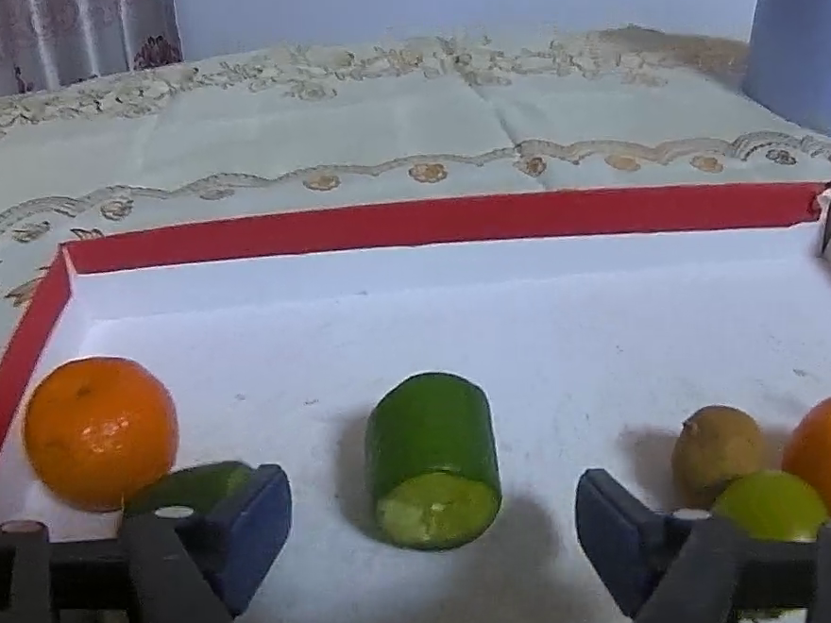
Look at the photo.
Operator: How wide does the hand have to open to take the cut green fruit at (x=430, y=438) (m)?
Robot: around 0.030 m
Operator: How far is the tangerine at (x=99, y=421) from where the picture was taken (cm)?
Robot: around 16.5 cm
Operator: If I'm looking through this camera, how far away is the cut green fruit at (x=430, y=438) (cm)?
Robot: around 15.8 cm
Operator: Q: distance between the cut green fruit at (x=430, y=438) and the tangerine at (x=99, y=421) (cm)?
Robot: around 8.5 cm
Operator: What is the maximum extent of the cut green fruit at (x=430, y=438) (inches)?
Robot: around 1.7 in
